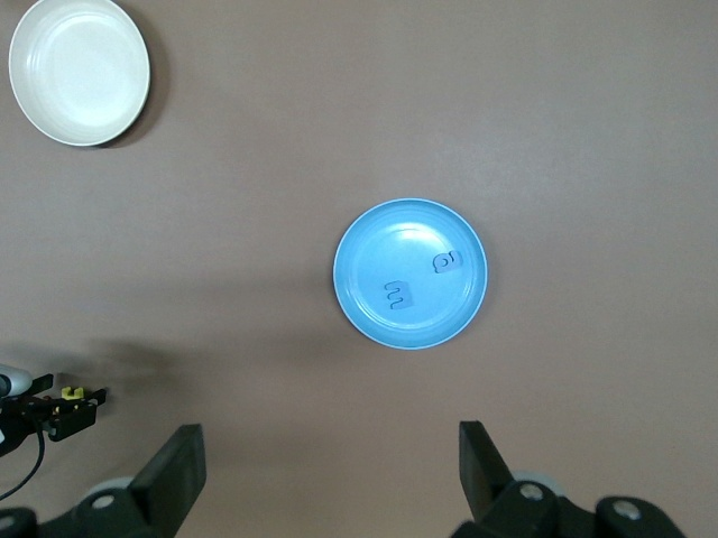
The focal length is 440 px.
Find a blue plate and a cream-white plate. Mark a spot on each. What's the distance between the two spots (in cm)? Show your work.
Blue plate: at (410, 262), depth ≈ 57.5 cm
Cream-white plate: at (79, 62), depth ≈ 59.1 cm
Difference across the image ≈ 53.0 cm
Depth difference = 59.1 - 57.5 = 1.6 cm
Distance = √(difference across the image² + depth difference²) = √(53.0² + 1.6²) = 53.0 cm
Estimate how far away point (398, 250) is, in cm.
57.5
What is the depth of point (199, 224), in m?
0.605
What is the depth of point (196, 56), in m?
0.578
